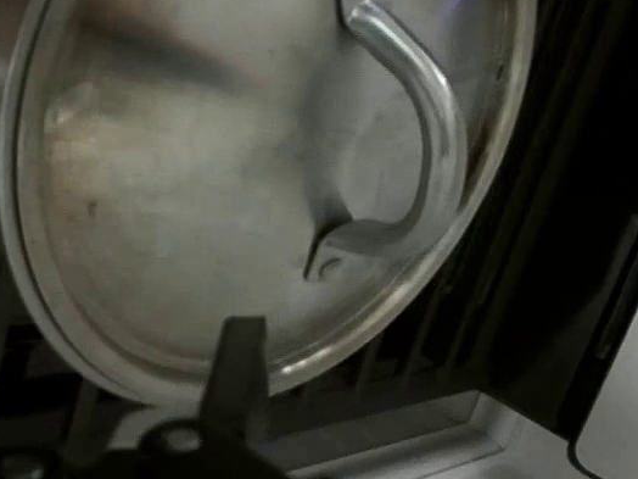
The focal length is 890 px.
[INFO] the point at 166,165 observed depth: 24 centimetres
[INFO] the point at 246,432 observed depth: 13 centimetres
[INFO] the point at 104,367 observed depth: 23 centimetres
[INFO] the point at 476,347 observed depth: 66 centimetres
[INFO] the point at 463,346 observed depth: 65 centimetres
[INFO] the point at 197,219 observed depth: 25 centimetres
